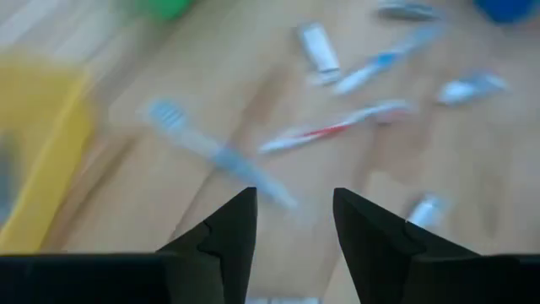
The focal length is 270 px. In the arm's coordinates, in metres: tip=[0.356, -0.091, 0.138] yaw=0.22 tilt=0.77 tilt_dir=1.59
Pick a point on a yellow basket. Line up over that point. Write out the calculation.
Yellow basket: at (45, 113)
Going straight down, the gripper lands at: (254, 238)
Offset right in the image ≈ -0.191 m
Offset up in the image ≈ 0.103 m
Image right, in the arm's axes = (cos(yaw), sin(yaw)) = (cos(0.22), sin(0.22)) = (0.976, 0.218)
Image up, in the arm's axes = (-sin(yaw), cos(yaw)) = (-0.218, 0.976)
Move = offset right * image right + offset up * image up = -0.191 * (0.976, 0.218) + 0.103 * (-0.218, 0.976) = (-0.209, 0.059) m
New position = tip + move = (0.356, -0.091) + (-0.209, 0.059) = (0.147, -0.032) m
Length of the move = sqrt((-0.209)^2 + 0.059^2) = 0.217 m
Lined up before moving (within 0.02 m)? 0.217 >= 0.02, so no
